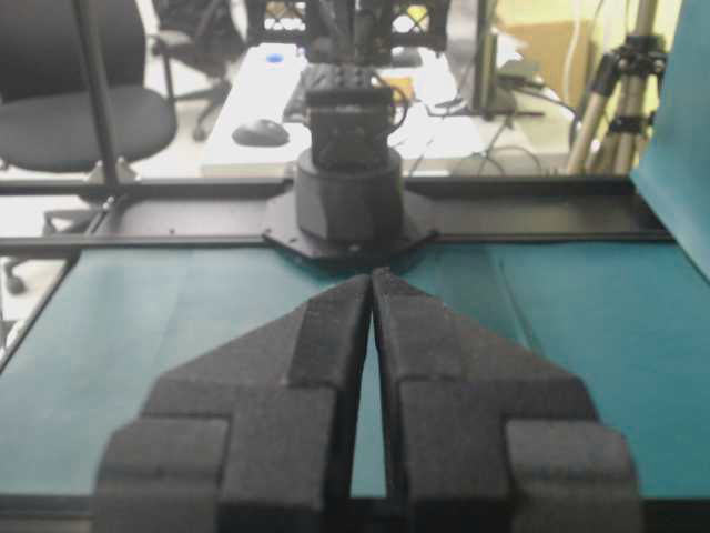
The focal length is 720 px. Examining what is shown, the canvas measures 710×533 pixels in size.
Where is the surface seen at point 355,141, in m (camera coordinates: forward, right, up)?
(0.709, 0.005, 0.133)

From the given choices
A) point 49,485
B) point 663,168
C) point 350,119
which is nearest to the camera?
point 49,485

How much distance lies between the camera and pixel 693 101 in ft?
2.51

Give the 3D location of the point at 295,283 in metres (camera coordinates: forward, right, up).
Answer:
(0.732, -0.056, -0.007)

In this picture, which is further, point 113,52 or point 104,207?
point 113,52

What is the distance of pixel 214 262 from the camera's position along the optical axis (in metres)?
0.77

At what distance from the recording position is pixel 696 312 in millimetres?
707

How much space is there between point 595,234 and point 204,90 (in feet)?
9.39

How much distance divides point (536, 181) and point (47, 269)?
607mm

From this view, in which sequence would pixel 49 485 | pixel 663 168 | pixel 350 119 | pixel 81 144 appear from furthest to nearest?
pixel 81 144
pixel 663 168
pixel 350 119
pixel 49 485

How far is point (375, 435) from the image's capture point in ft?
1.76

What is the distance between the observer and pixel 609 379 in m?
0.61

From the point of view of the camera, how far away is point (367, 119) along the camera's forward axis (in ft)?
2.27

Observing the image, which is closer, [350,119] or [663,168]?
[350,119]

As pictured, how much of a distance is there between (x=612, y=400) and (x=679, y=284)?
0.23 meters

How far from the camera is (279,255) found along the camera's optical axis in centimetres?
78.3

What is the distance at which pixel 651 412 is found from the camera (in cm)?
57.5

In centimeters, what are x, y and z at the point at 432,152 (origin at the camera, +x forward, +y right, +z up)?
(138.6, 15.7, 23.9)

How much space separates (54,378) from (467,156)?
3.172ft

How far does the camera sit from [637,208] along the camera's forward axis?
3.017ft

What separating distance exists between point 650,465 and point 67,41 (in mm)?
1875

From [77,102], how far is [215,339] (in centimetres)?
157.6

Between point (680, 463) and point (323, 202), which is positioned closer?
point (680, 463)
